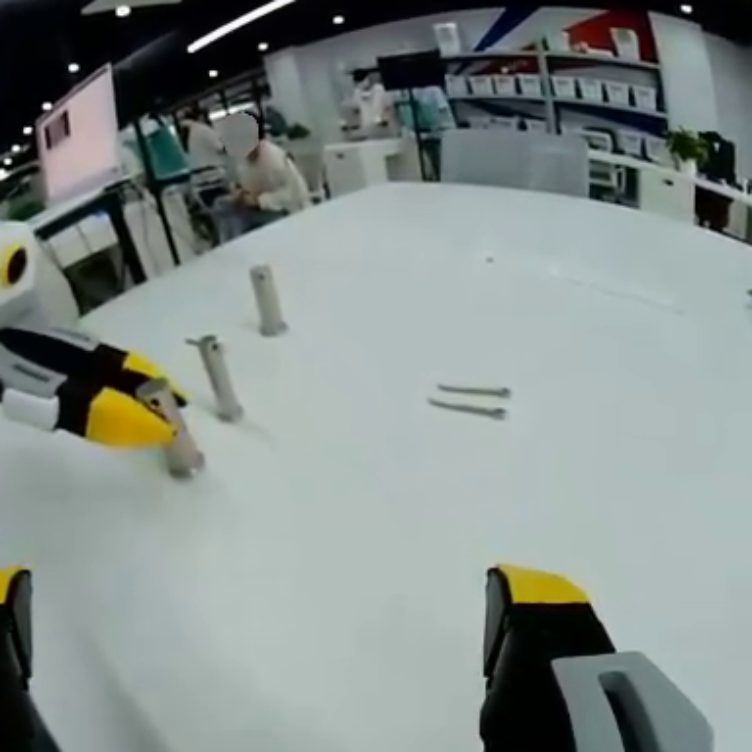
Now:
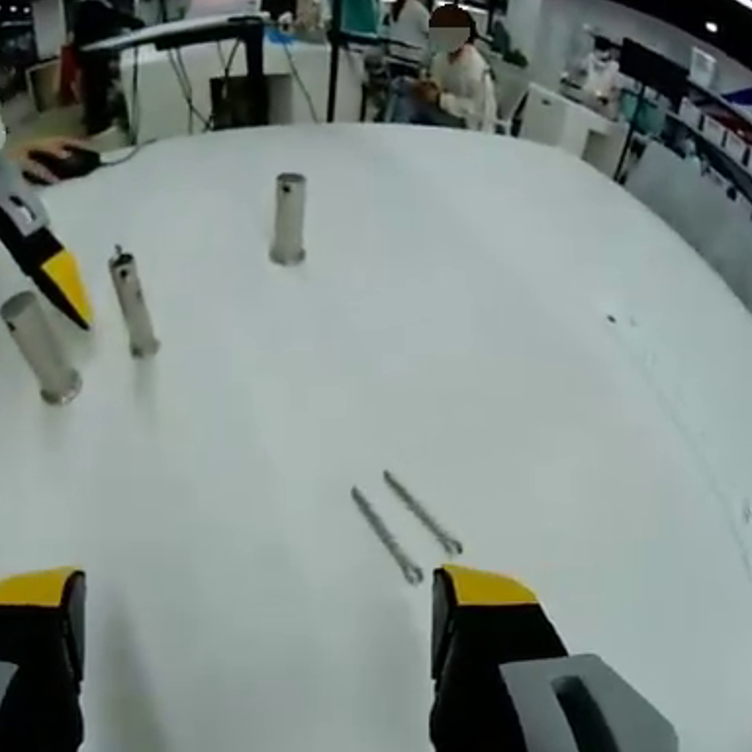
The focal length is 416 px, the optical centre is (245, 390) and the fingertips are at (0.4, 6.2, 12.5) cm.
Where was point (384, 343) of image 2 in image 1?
[377, 340]
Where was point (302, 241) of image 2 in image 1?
[281, 315]
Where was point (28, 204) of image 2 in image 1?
[74, 331]
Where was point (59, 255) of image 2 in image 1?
[129, 357]
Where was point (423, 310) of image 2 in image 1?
[382, 315]
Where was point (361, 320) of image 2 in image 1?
[352, 337]
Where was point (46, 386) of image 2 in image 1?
[174, 465]
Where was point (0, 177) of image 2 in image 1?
[37, 316]
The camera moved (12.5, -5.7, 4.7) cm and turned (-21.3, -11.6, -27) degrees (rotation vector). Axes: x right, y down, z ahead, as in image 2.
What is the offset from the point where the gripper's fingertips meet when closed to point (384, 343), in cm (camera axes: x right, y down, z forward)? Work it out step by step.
In image 1: (377, 340)
Lens distortion: small
With the camera's turn undone = (377, 340) rotated by (21.3, 11.6, 27) degrees = (544, 266)
Disparity in x = 544 − 384 = 160 px
Pixels from centre = 544 − 245 = 299 px
Depth = (focal length × move right − pixels from centre × move ahead) / disparity = (416 × 12.5 − 299 × 4.7) / 160 = (5200 − 1405.3) / 160 = 3794.7 / 160 = 23.7 cm
Right of the camera ≈ 8.3 cm
Down from the camera ≈ -2.8 cm
Offset = (right, down, depth) − fingertips = (8.3, -2.8, 23.7) − (0.4, 6.2, 12.5) = (7.9, -9.0, 11.2) cm
If I closed now, would that point be between the fingertips? no
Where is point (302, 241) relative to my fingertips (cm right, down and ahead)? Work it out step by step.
In image 1: (281, 315)
Lens distortion: small
With the camera's turn undone = (281, 315) rotated by (21.3, 11.6, 27) degrees = (456, 186)
Disparity in x = 456 − 302 = 154 px
Pixels from centre = 456 − 245 = 211 px
Depth = (focal length × move right − pixels from centre × move ahead) / disparity = (416 × 12.5 − 211 × 4.7) / 154 = (5200 − 991.7) / 154 = 4208.3 / 154 = 27.3 cm
Right of the camera ≈ 3.9 cm
Down from the camera ≈ -10.3 cm
Offset = (right, down, depth) − fingertips = (3.9, -10.3, 27.3) − (0.4, 6.2, 12.5) = (3.5, -16.5, 14.8) cm
If I closed now, would that point be between the fingertips? no
